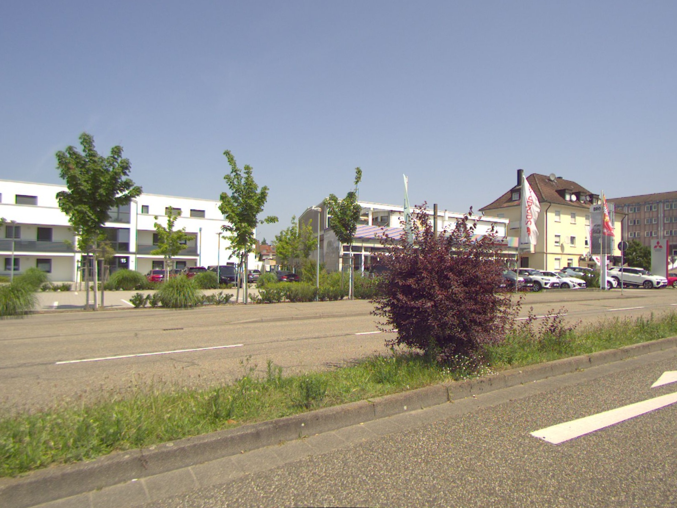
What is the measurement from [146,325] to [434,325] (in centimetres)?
840

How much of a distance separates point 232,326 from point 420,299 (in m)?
6.68

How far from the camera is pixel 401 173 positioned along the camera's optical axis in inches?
820

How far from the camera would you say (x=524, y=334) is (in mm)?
6592

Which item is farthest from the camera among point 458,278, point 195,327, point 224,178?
point 224,178

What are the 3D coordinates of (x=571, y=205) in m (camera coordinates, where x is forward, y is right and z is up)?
(53.87, 30.10, 5.95)

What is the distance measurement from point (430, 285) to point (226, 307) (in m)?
10.4

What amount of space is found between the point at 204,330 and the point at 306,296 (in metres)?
7.89

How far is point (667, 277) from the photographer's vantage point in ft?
131

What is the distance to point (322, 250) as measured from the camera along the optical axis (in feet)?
110

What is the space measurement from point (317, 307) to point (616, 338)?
8915mm

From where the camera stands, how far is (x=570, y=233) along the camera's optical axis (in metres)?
54.1

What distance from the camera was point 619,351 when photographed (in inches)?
263

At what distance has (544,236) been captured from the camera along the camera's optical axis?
50.6 metres

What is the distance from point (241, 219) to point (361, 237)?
1512 centimetres

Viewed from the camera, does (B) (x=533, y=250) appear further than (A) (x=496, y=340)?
Yes

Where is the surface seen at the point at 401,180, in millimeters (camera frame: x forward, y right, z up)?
(20700, 3128, 3487)

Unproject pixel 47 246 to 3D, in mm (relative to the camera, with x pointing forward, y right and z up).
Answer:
(39680, -27781, 718)

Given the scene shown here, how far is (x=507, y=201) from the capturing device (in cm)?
5423

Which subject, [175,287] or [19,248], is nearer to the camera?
[175,287]

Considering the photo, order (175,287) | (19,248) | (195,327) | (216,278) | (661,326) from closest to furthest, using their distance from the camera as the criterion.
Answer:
(661,326) < (195,327) < (175,287) < (216,278) < (19,248)

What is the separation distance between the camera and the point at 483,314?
17.2 feet

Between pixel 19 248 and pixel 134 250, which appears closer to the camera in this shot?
pixel 19 248
